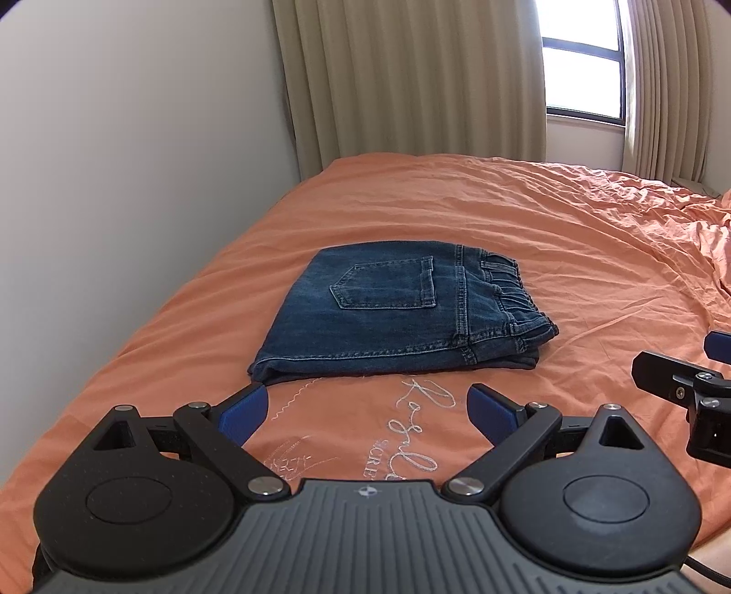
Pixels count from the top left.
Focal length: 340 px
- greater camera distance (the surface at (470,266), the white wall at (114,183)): the white wall at (114,183)
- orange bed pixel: (571,256)
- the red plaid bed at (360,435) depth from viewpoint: not in the image
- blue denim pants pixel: (393,315)
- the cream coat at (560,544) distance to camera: not visible
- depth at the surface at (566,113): 140 cm
